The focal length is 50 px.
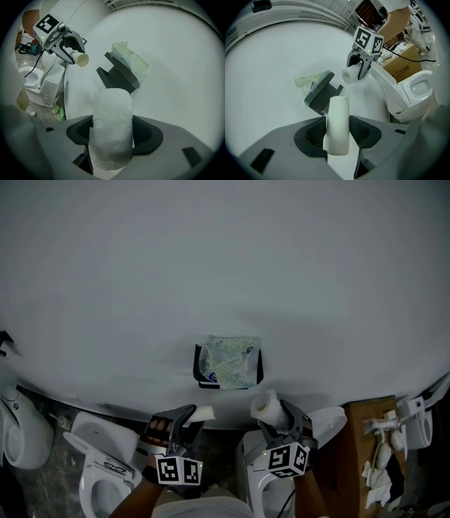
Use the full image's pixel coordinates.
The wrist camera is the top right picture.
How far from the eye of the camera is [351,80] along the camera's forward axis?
22.6 centimetres

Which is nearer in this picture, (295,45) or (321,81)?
(321,81)

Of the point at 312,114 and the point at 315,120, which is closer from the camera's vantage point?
the point at 315,120

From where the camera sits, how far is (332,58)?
16.79 inches

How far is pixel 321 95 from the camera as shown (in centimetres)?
26.9

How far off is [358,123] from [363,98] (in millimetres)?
400

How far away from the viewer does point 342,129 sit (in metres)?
0.07

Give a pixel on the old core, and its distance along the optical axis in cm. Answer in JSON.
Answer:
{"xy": [338, 124], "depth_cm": 7.5}

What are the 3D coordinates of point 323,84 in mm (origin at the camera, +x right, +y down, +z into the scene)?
(-50, -22, 198)

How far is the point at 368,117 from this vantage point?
37.9 centimetres

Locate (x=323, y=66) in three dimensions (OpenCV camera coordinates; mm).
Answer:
(-92, -158, 345)

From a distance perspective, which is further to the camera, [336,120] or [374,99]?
[374,99]

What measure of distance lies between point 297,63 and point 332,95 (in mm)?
288

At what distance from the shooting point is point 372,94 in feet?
1.75

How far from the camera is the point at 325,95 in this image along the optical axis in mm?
280

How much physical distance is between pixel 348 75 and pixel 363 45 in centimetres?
13.0

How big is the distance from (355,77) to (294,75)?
0.30m

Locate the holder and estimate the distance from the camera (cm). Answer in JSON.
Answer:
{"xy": [326, 95], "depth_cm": 28.1}

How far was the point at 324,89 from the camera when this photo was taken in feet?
0.95
